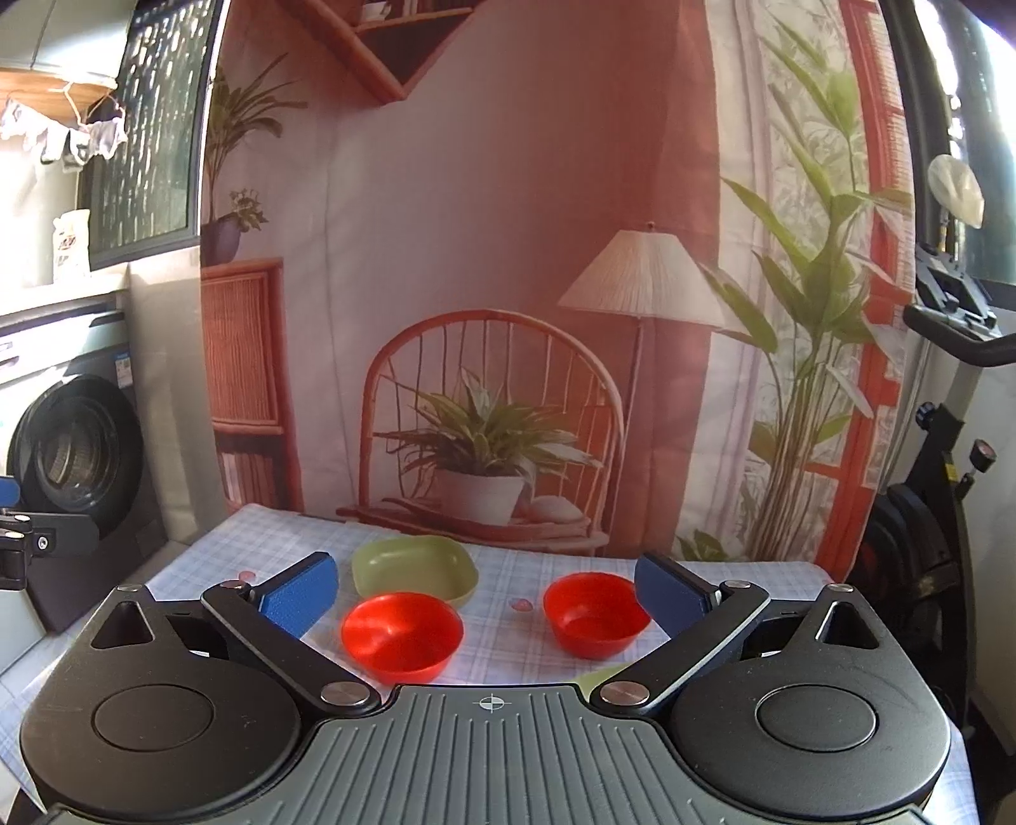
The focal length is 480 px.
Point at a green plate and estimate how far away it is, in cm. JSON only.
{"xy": [435, 565], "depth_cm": 60.5}
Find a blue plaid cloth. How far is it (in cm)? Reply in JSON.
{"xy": [509, 645], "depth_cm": 47.8}
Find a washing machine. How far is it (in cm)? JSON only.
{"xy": [86, 436], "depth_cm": 109.0}
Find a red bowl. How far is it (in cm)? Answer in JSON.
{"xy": [594, 611], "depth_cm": 51.1}
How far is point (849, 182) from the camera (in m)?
0.49
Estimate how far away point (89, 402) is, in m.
1.02
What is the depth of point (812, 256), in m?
0.55
